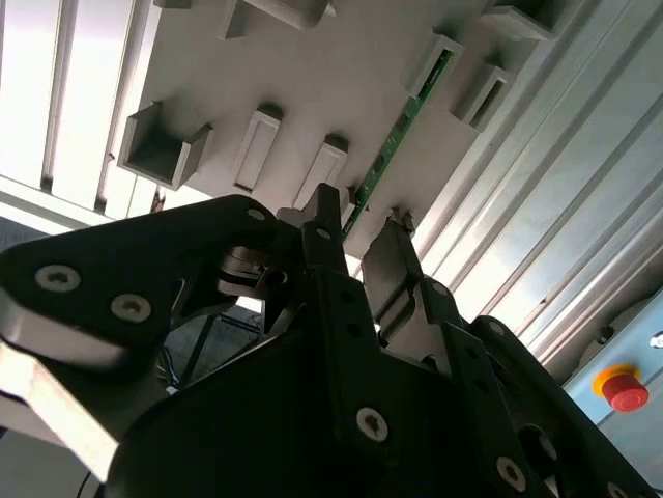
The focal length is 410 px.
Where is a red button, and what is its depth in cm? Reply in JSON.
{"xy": [625, 393], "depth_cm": 31.0}
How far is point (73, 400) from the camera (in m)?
0.063
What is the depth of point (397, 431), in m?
0.067
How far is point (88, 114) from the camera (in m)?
0.275
